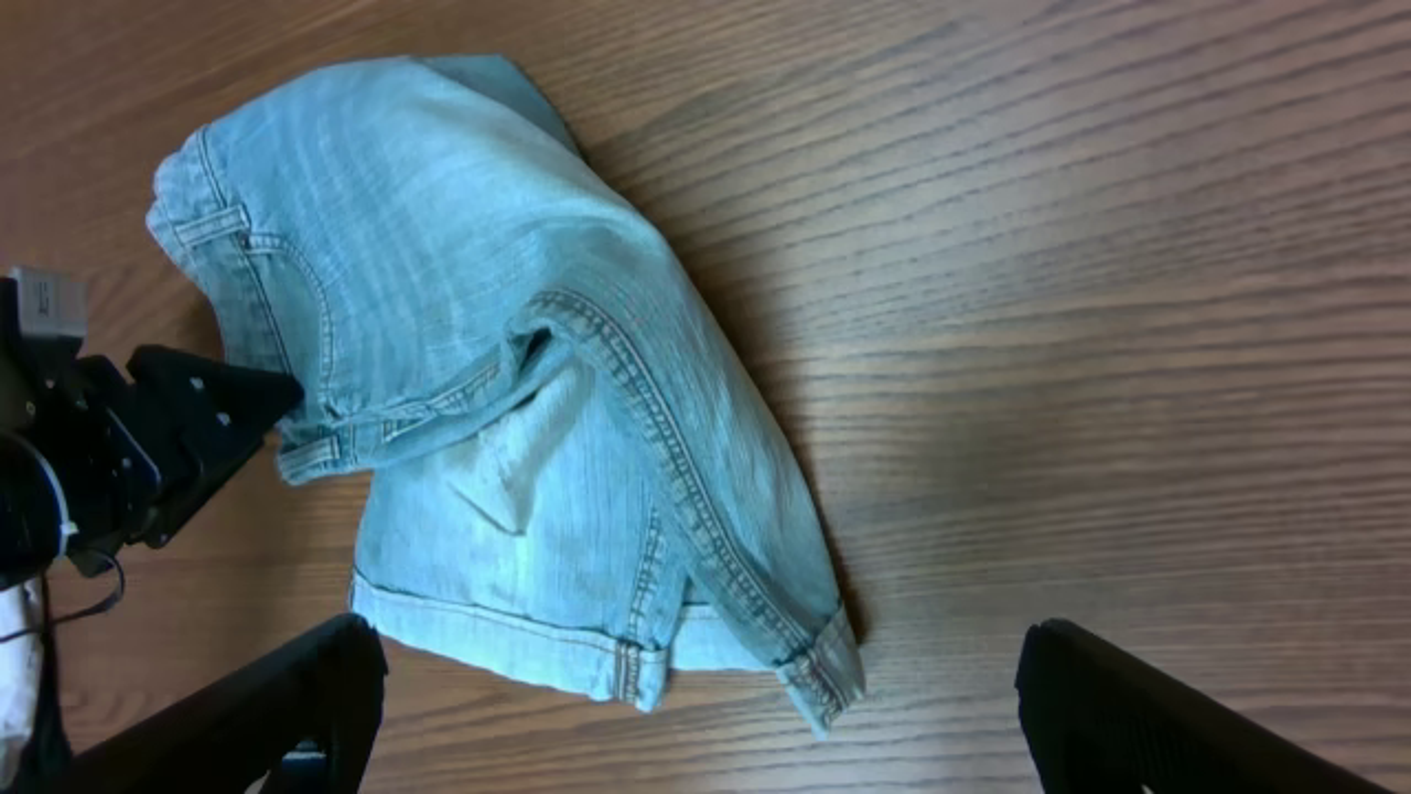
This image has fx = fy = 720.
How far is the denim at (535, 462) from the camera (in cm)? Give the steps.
Actual size ≈ 34.3 cm
Edges: (327, 69), (661, 699)
Size in the image = √((661 − 327)² + (699 − 69)²) = 713 px
Depth = focal length × actual size / size in the image = 720 × 34.3 / 713 = 34.6 cm
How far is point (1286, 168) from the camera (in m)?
0.257
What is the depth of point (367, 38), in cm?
37.6
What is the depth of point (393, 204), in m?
0.330
